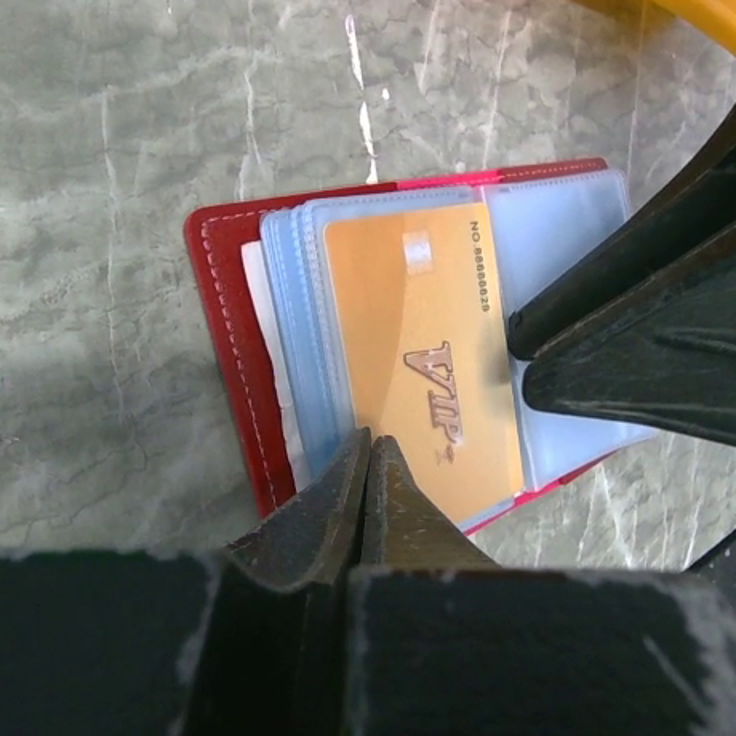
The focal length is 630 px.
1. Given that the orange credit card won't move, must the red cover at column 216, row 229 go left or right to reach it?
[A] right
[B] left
A
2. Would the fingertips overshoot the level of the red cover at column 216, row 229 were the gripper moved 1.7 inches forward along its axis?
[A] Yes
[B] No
A
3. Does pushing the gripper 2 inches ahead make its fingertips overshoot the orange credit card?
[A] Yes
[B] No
A
